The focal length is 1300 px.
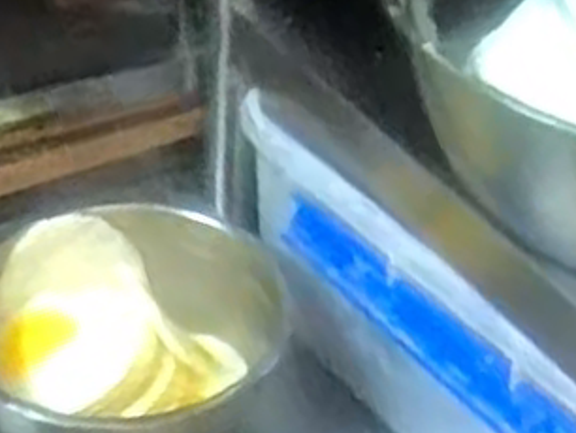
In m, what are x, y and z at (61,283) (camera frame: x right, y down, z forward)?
(-0.125, 0.037, 0.734)

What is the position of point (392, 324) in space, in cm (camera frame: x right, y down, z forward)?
(5.3, 5.5, 65.8)

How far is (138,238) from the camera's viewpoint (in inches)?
29.39

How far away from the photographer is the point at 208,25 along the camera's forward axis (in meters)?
0.788

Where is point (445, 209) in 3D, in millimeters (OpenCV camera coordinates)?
(97, -4, 801)

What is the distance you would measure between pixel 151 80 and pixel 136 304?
158 millimetres

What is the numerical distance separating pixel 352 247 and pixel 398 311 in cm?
4.4

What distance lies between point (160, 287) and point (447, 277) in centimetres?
20.3

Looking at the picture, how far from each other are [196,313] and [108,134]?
0.128m

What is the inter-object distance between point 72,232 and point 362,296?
0.176 metres

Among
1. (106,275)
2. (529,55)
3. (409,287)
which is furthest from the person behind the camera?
(106,275)

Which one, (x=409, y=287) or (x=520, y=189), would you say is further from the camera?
(x=409, y=287)

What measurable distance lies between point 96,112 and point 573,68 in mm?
343

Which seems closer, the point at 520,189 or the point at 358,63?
the point at 520,189

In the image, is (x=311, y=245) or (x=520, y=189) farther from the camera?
(x=311, y=245)

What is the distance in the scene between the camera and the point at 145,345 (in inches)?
26.96

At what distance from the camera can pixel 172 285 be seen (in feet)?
2.488

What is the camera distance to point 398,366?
0.722 m

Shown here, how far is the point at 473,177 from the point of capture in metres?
0.594

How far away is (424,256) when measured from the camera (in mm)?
630

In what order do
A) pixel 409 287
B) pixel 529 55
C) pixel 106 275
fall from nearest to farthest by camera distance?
pixel 529 55
pixel 409 287
pixel 106 275

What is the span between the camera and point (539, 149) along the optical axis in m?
0.552

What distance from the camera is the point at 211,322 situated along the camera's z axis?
2.513ft
